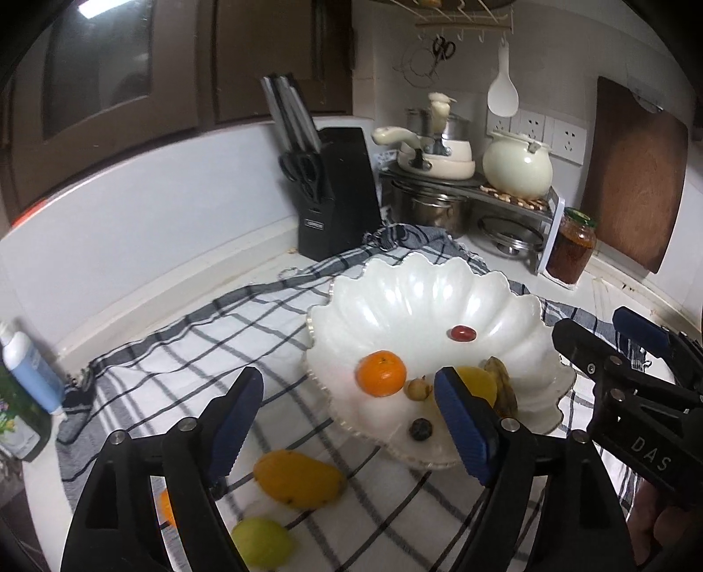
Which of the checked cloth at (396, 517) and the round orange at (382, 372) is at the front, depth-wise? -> The checked cloth is closest.
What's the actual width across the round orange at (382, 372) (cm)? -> About 4.8 cm.
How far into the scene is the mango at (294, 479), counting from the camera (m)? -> I'd say 0.173 m.
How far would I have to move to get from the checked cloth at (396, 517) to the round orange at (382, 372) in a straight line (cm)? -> approx 13.8 cm
